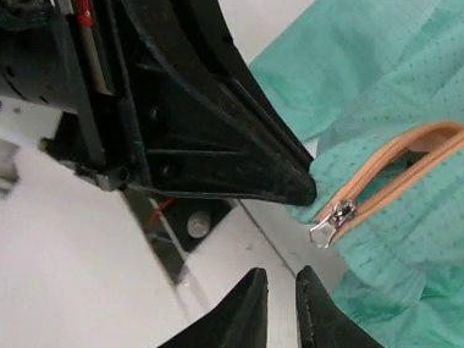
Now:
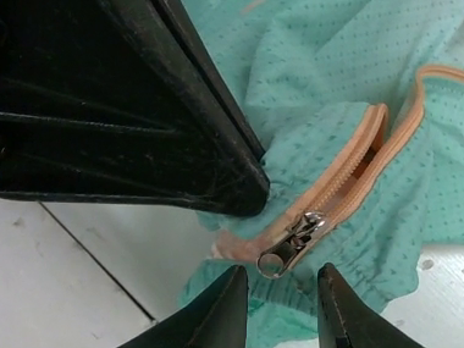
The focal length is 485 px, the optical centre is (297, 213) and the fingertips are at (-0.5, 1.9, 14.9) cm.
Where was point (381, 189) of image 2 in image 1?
[426, 186]
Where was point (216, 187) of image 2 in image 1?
[278, 185]
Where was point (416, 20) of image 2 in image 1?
out of view
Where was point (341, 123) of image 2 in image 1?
[376, 138]
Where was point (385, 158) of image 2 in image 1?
[427, 161]
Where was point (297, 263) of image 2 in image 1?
[339, 238]
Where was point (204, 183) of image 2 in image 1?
[270, 184]
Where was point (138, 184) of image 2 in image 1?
[239, 187]
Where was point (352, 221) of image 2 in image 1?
[387, 209]
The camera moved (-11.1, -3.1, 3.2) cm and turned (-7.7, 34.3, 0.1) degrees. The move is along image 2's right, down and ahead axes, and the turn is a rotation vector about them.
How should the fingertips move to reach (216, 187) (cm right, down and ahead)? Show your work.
In image 1: (278, 185)
Lens distortion: small
Corrected for the turn = (278, 185) rotated by (7.7, -34.3, -0.1) degrees = (-67, 101)
Parallax in x = -67 − 216 = -283 px
Pixels from centre = -67 − 297 = -364 px
Depth = (focal length × move right − pixels from centre × move ahead) ÷ parallax = (485 × (-11.1) − (-364) × 3.2) ÷ (-283) = (-5383.5 − (-1164.8)) ÷ (-283) = -4218.7 ÷ (-283) = 14.9 cm
Right of the camera = (x − centre x) × depth ÷ focal length = (216 − 297) × 14.9 ÷ 485 = -2.5 cm
Down from the camera = (y − centre y) × depth ÷ focal length = (187 − 213) × 14.9 ÷ 485 = -0.8 cm
Offset = (right, down, depth) − fingertips = (-2.5, -0.8, 14.9) − (-0.5, 1.9, 14.9) = (-2.0, -2.7, 0.0) cm
Would closing now pinch that exact spot? no
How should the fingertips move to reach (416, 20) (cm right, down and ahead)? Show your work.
In image 1: out of view, so can't triangulate
Depth by eye ≈ 31.3 cm
Right of the camera ≈ 7.8 cm
Down from the camera ≈ -12.6 cm
Offset = (right, down, depth) − fingertips = (7.8, -12.6, 31.3) − (-0.5, 1.9, 14.9) = (8.3, -14.5, 16.4) cm
Would closing now pinch that exact spot? no
